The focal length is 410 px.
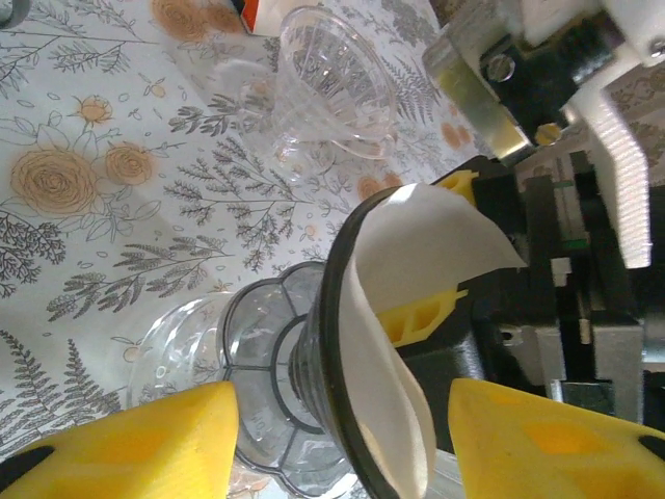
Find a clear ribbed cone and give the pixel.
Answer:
(333,88)

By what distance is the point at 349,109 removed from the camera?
0.334 metres

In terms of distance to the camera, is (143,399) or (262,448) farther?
(143,399)

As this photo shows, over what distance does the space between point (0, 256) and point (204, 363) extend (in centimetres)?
11.7

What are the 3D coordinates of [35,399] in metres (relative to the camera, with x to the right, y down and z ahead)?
(-0.141, 0.070, 0.187)

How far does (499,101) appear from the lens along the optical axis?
9.7cm

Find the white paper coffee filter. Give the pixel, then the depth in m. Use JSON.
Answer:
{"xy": [442, 239], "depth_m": 0.146}

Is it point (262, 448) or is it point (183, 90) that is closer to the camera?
point (262, 448)

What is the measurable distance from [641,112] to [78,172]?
2.219ft

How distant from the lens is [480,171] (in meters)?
0.172

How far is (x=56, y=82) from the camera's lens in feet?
0.780

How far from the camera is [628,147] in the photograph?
0.314ft

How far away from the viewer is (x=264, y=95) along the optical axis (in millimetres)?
345

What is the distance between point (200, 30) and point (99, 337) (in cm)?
24.8

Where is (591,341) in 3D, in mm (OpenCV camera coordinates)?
(63, 22, 99)

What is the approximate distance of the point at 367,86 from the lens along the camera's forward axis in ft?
1.073

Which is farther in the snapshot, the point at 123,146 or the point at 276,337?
the point at 123,146

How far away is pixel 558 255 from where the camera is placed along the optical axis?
0.111m

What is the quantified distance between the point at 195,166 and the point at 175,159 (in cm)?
1.4

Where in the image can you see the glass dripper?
(265, 390)
